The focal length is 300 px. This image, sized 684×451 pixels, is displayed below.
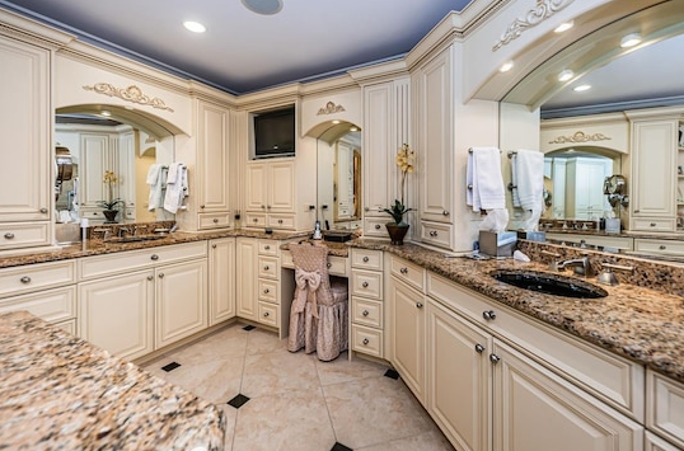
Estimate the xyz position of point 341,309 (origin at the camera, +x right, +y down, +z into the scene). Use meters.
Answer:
(0.00, 0.69, 2.54)

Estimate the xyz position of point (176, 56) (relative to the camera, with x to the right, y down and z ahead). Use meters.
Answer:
(-1.48, -1.52, 2.72)

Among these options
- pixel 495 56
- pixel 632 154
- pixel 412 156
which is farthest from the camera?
pixel 412 156

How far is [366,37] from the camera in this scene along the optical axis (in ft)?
7.80

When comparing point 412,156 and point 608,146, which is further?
point 412,156

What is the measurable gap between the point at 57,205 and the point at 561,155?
353 centimetres

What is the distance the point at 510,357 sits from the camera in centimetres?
113

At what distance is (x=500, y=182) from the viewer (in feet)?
5.96

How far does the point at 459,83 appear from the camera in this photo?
1.87m

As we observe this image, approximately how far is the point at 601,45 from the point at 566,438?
165 cm

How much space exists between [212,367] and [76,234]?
4.99 feet

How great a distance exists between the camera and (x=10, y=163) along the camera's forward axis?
75.5 inches

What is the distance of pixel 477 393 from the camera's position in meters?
1.31

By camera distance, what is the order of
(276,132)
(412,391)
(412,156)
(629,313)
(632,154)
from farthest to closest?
(276,132)
(412,156)
(412,391)
(632,154)
(629,313)

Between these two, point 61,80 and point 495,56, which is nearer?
point 495,56

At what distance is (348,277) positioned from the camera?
96.4 inches

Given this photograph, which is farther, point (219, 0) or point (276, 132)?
point (276, 132)

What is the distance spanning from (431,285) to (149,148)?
3.02 metres

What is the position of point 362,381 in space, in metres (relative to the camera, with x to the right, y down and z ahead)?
(0.16, 1.11, 2.19)

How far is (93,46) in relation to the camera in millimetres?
2232

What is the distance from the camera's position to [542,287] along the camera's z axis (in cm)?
144

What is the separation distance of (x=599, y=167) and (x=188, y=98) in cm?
326

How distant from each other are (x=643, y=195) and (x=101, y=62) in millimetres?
3504
